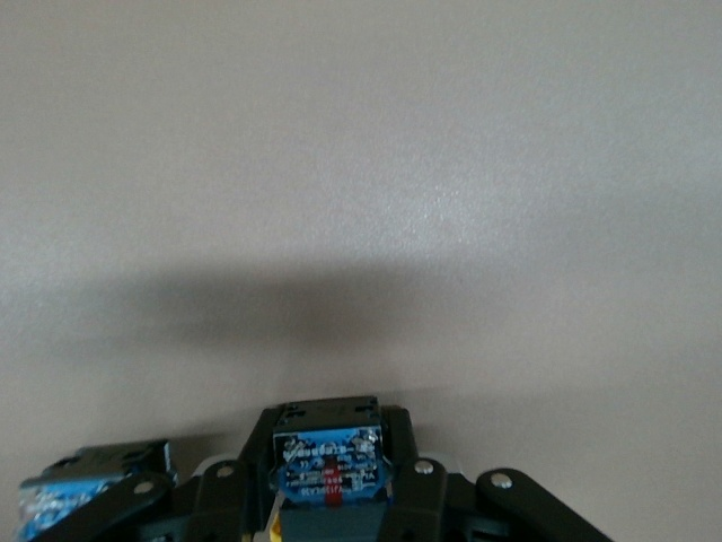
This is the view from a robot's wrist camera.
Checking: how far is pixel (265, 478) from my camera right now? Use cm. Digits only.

12.9

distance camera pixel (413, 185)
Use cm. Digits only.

15.5

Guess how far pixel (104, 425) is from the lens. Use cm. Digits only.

15.7

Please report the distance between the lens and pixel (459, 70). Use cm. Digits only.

15.4

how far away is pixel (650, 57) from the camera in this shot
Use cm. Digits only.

15.4

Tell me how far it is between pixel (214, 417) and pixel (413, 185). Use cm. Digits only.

11.0

